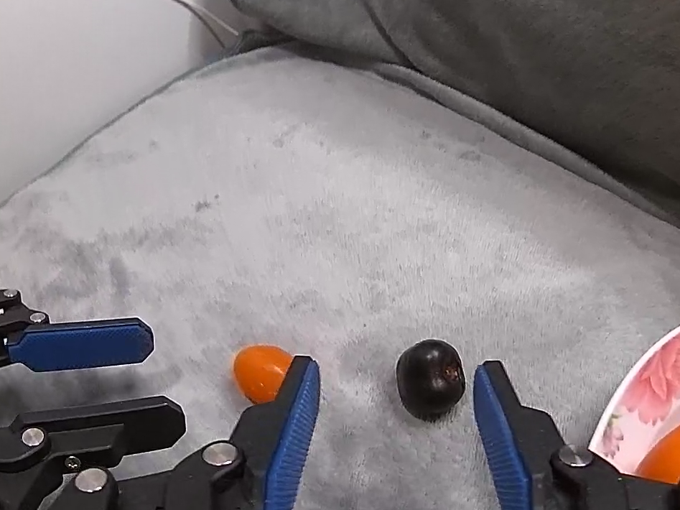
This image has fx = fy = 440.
- A tool is carried from the dark round fruit seen at (x=431, y=376) straight over to the red tomato-like fruit seen at (x=259, y=367). Does it head left or right in the picture?
- left
- If the frame were rotated by one half-turn, where would the dark round fruit seen at (x=431, y=376) sit relative to the red tomato-like fruit seen at (x=259, y=367), right or left?
- left
